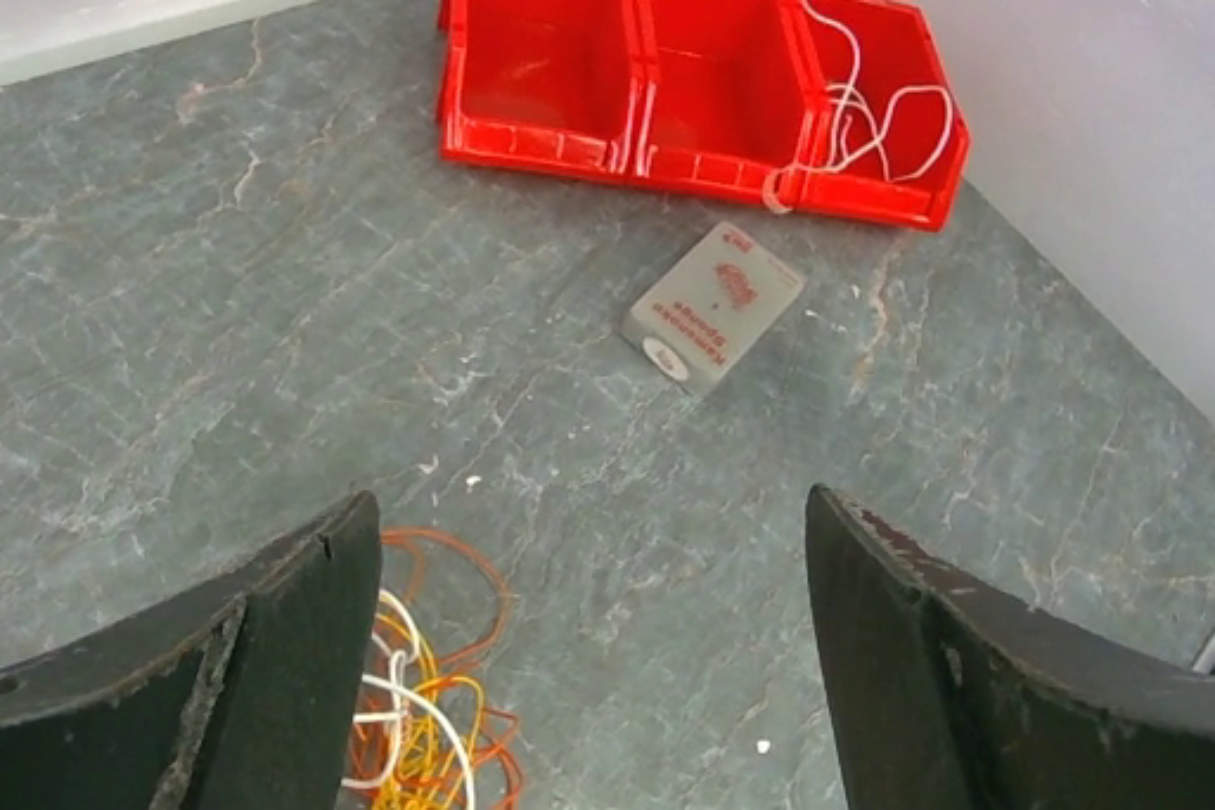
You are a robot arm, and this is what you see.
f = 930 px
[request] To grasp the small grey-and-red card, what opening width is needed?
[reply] about 6.9 centimetres
